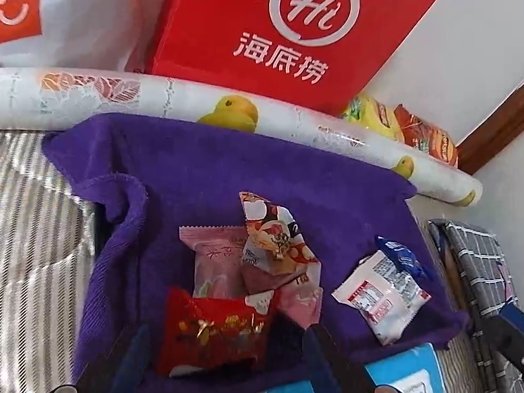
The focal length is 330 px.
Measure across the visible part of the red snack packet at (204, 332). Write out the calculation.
Physical span ≈ 5.9 cm
Edges: (164, 331), (267, 335)
Span in the image = √((267 − 164)² + (335 − 331)²) = 103 px
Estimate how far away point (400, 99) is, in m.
0.470
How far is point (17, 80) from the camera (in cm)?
18.2
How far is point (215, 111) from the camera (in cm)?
25.1
